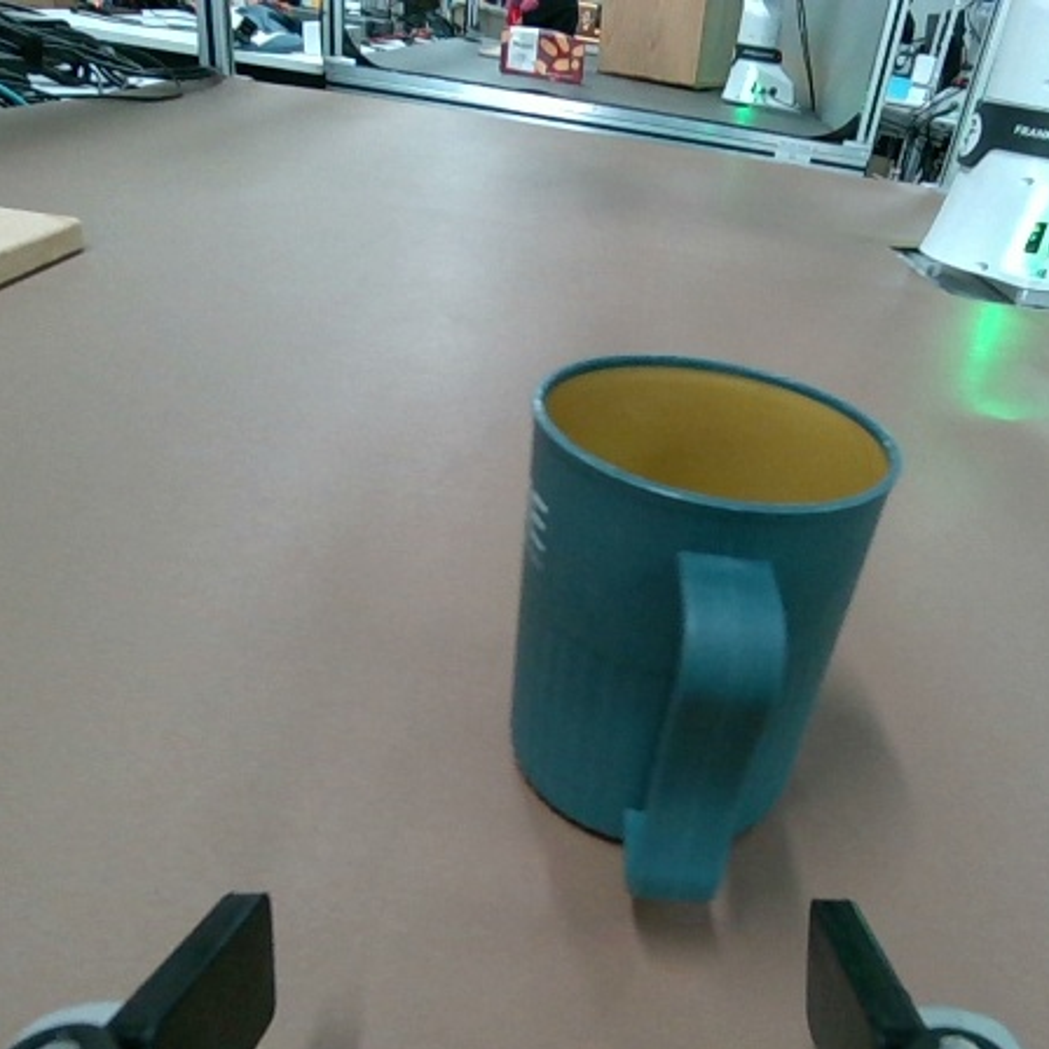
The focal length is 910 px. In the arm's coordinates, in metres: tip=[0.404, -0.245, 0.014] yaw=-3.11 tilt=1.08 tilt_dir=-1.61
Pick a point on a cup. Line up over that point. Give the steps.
Cup: pixel (684, 645)
Where the gripper would land: (535, 988)
Offset right in the image ≈ 0.019 m
Offset up in the image ≈ 0.018 m
Image right, in the arm's axes = (cos(yaw), sin(yaw)) = (cos(-3.11), sin(-3.11)) = (-1.000, -0.032)
Image up, in the arm's axes = (-sin(yaw), cos(yaw)) = (0.032, -1.000)
Move = offset right × image right + offset up × image up = 0.019 × (-1.000, -0.032) + 0.018 × (0.032, -1.000) = (-0.018, -0.019) m
Goal = tip + move = (0.404, -0.245) + (-0.018, -0.019) = (0.386, -0.264) m
Distance to move = √((-0.018)² + (-0.019)²) = 0.026 m
Lined up already (within 0.02 m)? 0.026 ≥ 0.02, so no
